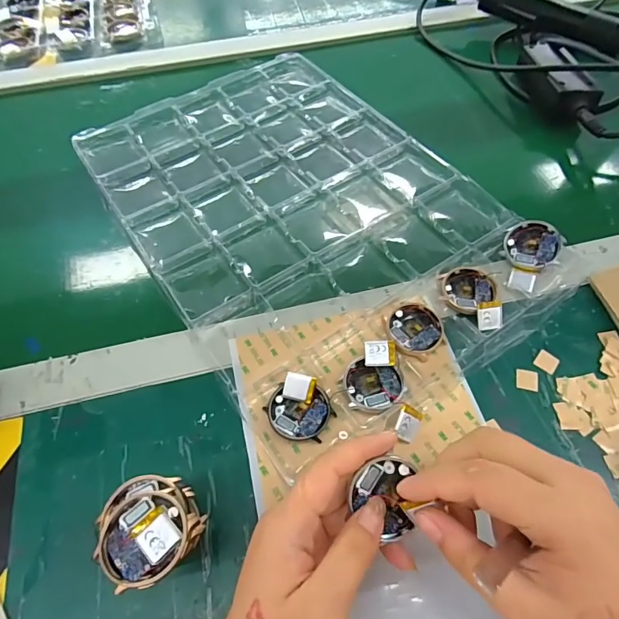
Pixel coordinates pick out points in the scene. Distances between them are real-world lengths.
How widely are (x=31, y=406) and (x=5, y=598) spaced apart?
0.122 m

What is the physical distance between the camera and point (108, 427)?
1.019 ft

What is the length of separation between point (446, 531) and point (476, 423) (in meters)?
0.118

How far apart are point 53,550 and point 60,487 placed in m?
0.038

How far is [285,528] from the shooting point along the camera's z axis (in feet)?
0.685

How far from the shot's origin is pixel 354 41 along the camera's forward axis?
1.949 ft

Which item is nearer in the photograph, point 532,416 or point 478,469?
point 478,469

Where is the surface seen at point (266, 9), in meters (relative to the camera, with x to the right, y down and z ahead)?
(-0.064, -0.450, 0.638)

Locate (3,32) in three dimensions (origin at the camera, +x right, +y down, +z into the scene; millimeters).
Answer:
(-425, -385, 591)

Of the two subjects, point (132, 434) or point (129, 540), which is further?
point (132, 434)

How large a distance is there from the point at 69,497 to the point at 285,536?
0.171m

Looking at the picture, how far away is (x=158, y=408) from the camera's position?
0.318 m

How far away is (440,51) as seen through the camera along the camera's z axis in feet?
1.881

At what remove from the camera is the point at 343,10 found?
0.630 metres

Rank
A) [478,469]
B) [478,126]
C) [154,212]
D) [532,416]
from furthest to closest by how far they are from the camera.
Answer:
[478,126] > [154,212] > [532,416] > [478,469]

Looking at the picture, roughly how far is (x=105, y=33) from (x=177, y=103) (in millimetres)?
203

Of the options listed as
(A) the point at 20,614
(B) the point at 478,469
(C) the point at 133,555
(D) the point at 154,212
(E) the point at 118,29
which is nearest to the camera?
(B) the point at 478,469

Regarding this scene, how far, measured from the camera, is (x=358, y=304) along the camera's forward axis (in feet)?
1.179

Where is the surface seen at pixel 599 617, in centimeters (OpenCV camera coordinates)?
(11.5, 12.3, 16.9)

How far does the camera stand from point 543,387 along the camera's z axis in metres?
0.320

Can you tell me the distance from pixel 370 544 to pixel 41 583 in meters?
0.208

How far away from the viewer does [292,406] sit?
313 millimetres

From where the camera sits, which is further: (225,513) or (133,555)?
(225,513)
